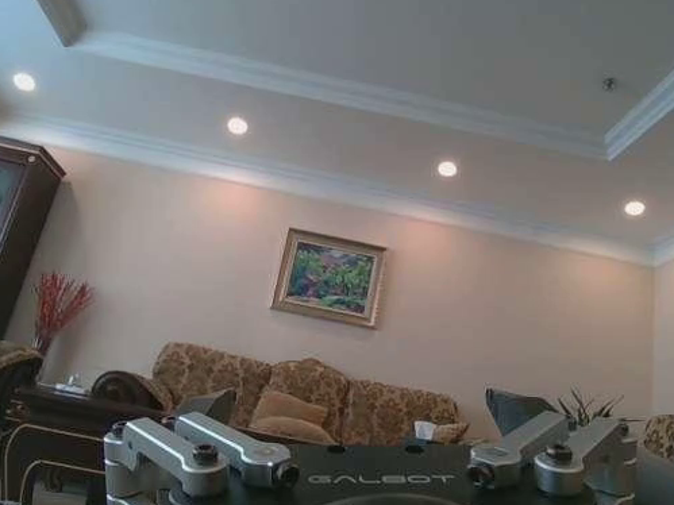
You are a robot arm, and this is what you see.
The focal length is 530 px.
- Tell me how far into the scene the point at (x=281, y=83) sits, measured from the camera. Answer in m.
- 3.310 m.
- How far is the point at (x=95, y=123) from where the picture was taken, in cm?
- Somewhere near 415.9 cm.
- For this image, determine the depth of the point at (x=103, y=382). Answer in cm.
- Roughly 271.9 cm from the viewpoint.
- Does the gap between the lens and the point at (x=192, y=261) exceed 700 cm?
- No.
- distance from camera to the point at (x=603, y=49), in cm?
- That's 269.4 cm.
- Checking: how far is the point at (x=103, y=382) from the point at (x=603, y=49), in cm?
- They're about 308.0 cm apart.
